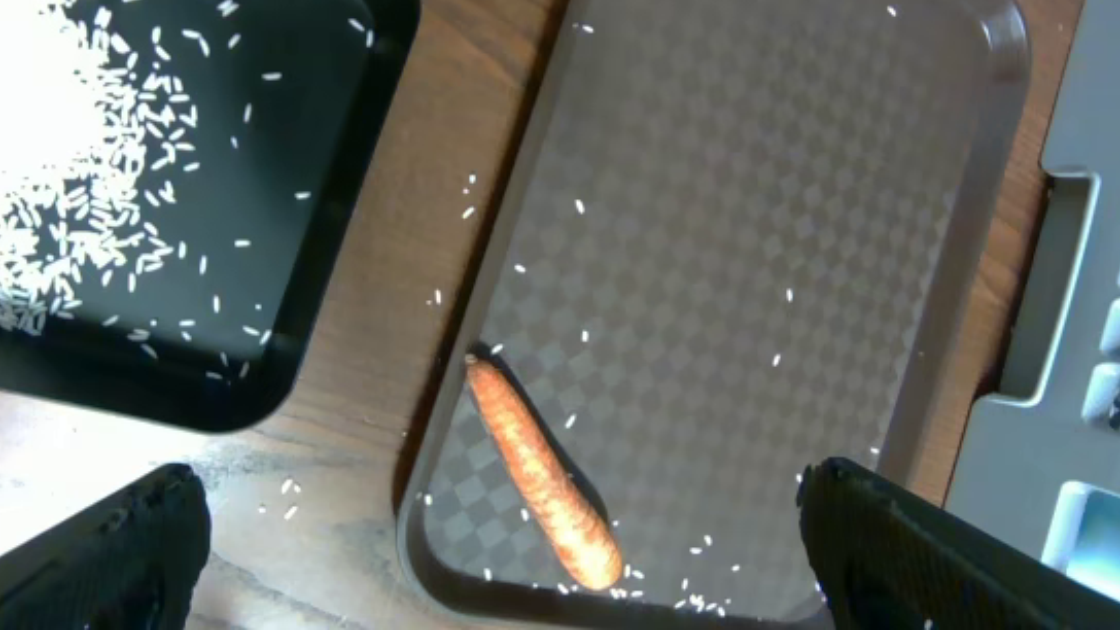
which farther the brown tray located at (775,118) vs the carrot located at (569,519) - the brown tray
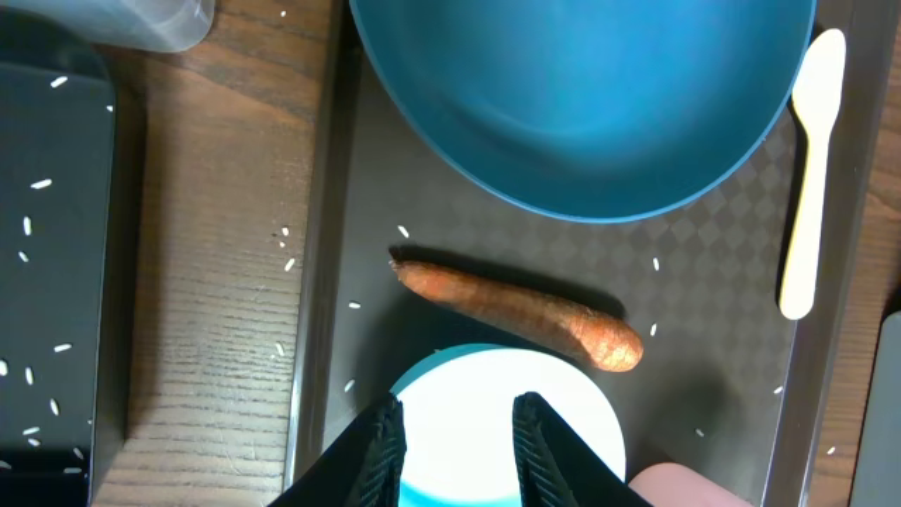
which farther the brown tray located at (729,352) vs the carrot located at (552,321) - the brown tray
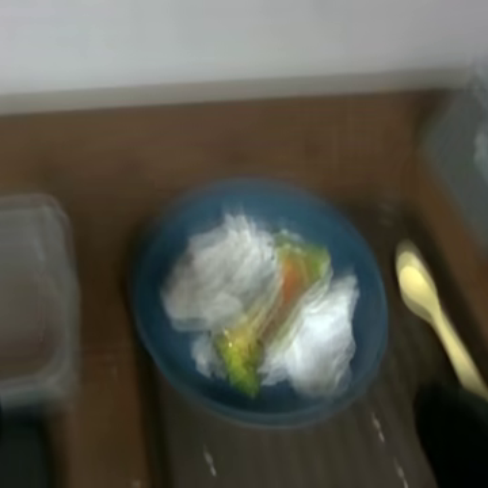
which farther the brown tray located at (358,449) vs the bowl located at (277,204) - the bowl
